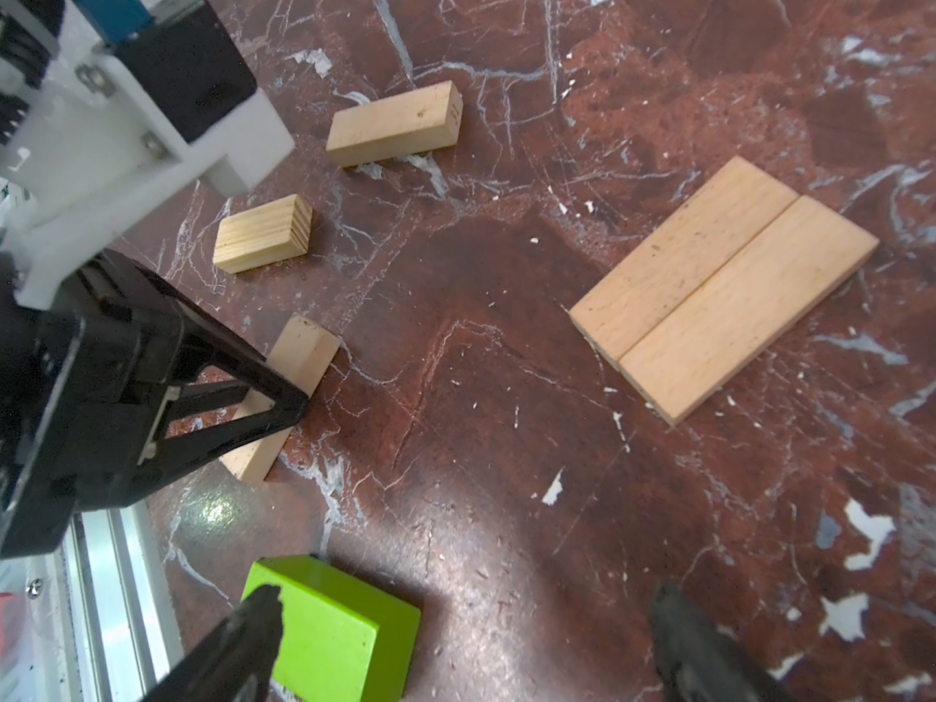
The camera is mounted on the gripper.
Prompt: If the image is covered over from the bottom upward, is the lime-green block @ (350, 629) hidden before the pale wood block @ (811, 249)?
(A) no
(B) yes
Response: (B)

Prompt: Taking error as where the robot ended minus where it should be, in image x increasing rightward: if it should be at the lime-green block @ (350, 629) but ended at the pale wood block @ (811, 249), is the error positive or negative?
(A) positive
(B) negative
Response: (A)

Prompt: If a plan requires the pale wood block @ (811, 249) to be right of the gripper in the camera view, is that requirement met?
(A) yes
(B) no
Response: (A)

